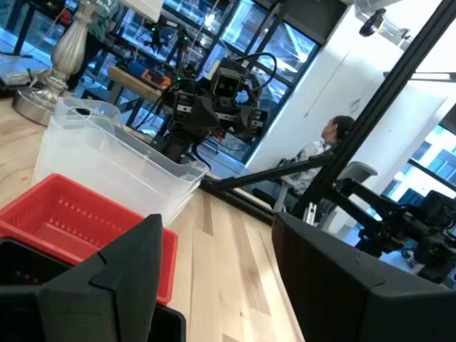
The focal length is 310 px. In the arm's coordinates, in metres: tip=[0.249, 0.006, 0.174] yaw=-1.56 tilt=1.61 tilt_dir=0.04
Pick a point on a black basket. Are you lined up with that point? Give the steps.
Black basket: pixel (9, 264)
Where the gripper would land if lowered straight down: below the picture
Error right in the picture ≈ -0.084 m
Error up in the picture ≈ 0.097 m
Picture right, in the arm's axes = (cos(yaw), sin(yaw)) = (cos(-1.56), sin(-1.56)) = (0.011, -1.000)
Picture up, in the arm's axes = (-sin(yaw), cos(yaw)) = (1.000, 0.011)
Move = error right × picture right + error up × picture up = -0.084 × (0.011, -1.000) + 0.097 × (1.000, 0.011) = (0.096, 0.085) m
New position = tip + move = (0.249, 0.006) + (0.096, 0.085) = (0.345, 0.091) m
Length of the move = √(0.096² + 0.085²) = 0.128 m
Lined up (within 0.02 m)? 0.128 ≥ 0.02, so no
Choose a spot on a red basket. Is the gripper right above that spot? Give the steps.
Red basket: pixel (63, 218)
Where the gripper would land if lowered straight down: below the picture
Error right in the picture ≈ -0.082 m
Error up in the picture ≈ 0.210 m
Picture right, in the arm's axes = (cos(yaw), sin(yaw)) = (cos(-1.56), sin(-1.56)) = (0.011, -1.000)
Picture up, in the arm's axes = (-sin(yaw), cos(yaw)) = (1.000, 0.011)
Move = error right × picture right + error up × picture up = -0.082 × (0.011, -1.000) + 0.210 × (1.000, 0.011) = (0.209, 0.084) m
New position = tip + move = (0.249, 0.006) + (0.209, 0.084) = (0.458, 0.090) m
Length of the move = √(0.209² + 0.084²) = 0.225 m
Lined up (within 0.02 m)? 0.225 ≥ 0.02, so no
